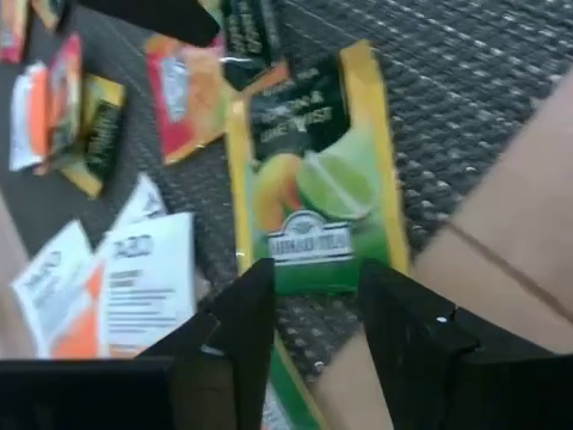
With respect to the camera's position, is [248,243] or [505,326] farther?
[248,243]

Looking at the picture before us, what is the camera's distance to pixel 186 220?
6.68 inches

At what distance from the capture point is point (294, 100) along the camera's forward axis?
13.8 cm

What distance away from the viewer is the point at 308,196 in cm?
13.2

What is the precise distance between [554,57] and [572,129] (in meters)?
0.018

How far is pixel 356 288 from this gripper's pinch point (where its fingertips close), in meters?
0.017

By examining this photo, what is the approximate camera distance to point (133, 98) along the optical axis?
20.6 cm

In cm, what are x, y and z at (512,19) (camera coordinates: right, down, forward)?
(5.9, -5.1, 10.0)

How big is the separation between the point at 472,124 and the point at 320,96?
4.9 centimetres

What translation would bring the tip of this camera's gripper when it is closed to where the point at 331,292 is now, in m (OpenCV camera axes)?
(0.004, 0.007, 0.019)

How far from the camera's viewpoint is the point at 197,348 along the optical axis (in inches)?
2.38

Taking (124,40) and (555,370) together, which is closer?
(555,370)

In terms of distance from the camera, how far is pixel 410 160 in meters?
0.115

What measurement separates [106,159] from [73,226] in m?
0.055

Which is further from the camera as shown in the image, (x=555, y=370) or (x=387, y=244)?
(x=387, y=244)

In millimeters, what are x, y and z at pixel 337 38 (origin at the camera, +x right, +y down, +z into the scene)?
(17, -60, 132)

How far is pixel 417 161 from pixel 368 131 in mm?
18

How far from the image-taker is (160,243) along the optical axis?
17.6 cm

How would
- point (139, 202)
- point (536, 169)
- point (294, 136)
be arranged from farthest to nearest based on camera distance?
point (139, 202) → point (294, 136) → point (536, 169)

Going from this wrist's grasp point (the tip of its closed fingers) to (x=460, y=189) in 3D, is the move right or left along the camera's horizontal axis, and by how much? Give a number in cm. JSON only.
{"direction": "right", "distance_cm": 3.7}

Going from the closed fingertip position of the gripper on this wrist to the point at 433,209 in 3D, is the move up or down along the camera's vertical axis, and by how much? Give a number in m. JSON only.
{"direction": "up", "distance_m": 0.020}

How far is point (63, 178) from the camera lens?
25.1 cm

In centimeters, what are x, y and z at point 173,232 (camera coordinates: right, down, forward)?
(-5.0, 0.8, 17.3)

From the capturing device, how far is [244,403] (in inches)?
2.53

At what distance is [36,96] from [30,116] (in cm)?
1.5

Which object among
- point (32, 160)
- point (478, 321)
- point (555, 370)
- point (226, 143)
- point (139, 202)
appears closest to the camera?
point (555, 370)

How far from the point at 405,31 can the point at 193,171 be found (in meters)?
0.102
